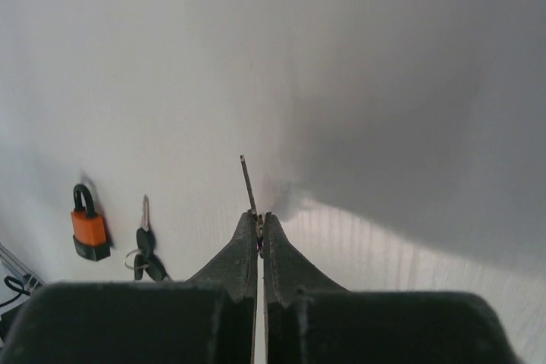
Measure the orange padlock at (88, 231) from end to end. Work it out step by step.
Actual size ≈ 7.5 cm
Edges: (77, 184), (96, 260)
Size in the image = √((96 - 77)² + (260 - 184)²) = 78 px
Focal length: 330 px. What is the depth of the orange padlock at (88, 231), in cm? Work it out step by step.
Depth = focal length × actual size / size in the image = 330 × 7.5 / 78 = 31.7 cm
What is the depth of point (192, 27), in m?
0.168
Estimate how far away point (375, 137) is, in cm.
12.8
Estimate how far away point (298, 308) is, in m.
0.037
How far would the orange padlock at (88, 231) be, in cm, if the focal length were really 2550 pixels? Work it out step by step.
Depth = focal length × actual size / size in the image = 2550 × 7.5 / 78 = 245.2 cm
